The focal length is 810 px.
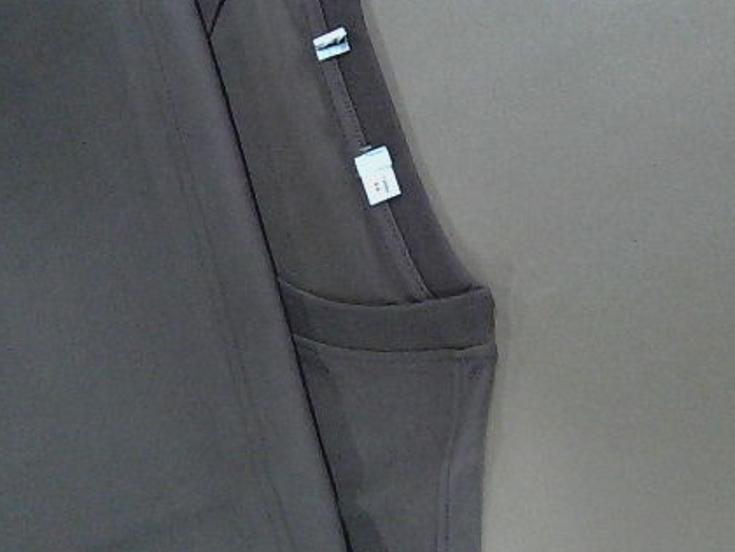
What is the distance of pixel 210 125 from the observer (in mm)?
329

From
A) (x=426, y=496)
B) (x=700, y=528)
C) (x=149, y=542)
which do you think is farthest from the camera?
(x=149, y=542)

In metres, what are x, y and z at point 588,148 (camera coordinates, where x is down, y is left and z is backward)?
(-0.044, -0.075, -0.269)

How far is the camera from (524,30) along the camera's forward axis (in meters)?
0.28

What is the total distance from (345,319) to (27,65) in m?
0.19

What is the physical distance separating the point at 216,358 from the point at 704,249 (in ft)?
0.62

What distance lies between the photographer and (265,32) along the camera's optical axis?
1.045ft

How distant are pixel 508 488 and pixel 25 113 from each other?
262mm

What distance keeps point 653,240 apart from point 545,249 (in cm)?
3.7

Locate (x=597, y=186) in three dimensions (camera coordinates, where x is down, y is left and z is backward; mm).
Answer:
(-30, -78, -268)

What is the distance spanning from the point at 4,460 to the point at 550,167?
27.0 cm

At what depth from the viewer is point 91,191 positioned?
13.94 inches

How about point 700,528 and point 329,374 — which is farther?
point 329,374

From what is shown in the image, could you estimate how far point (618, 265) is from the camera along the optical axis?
0.27 m

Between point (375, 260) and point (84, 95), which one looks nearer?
point (375, 260)

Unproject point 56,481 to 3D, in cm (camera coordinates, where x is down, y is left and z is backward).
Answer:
(8.7, 13.1, -36.2)

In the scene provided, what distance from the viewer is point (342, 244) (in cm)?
30.6

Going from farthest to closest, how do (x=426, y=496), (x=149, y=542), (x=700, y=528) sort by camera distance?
(x=149, y=542) → (x=426, y=496) → (x=700, y=528)

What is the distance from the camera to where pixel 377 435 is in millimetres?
301

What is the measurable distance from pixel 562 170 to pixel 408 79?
67mm

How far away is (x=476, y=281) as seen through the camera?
0.28 m

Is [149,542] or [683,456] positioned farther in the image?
[149,542]

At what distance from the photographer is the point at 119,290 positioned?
13.71 inches
